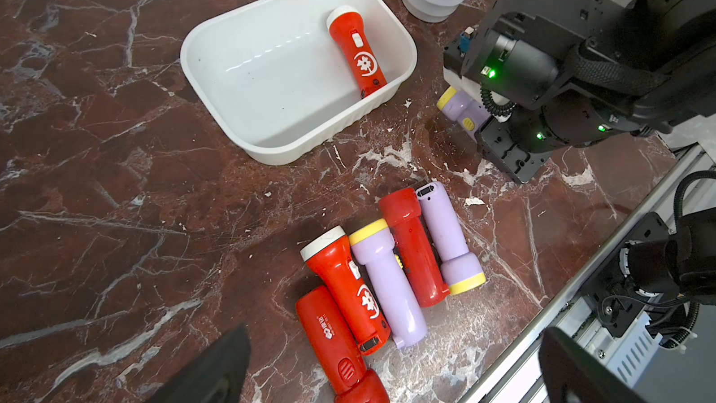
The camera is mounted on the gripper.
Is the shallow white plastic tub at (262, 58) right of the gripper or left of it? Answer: left
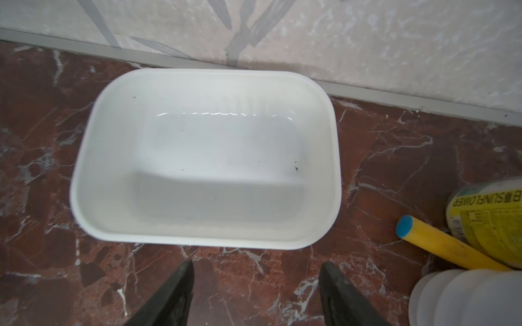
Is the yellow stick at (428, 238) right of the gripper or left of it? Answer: right
